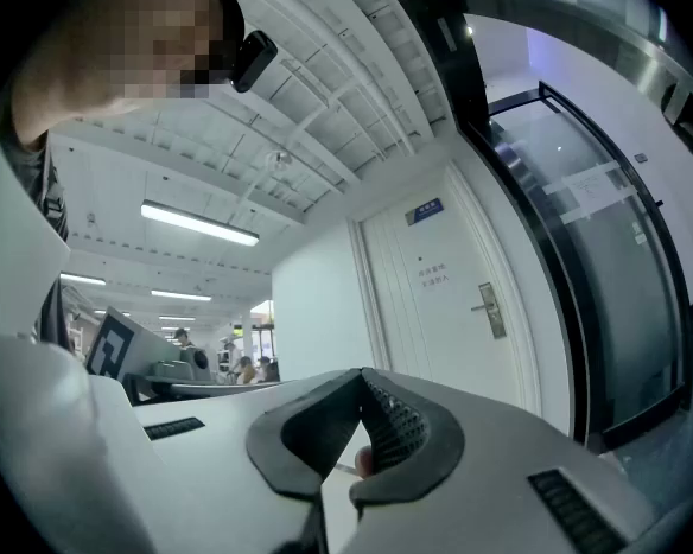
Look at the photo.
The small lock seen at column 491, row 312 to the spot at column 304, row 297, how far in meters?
approximately 1.60 m
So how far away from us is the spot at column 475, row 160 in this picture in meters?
approximately 1.00 m
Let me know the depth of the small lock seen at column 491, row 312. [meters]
approximately 0.83 m
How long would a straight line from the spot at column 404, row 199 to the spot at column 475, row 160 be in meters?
approximately 0.63 m
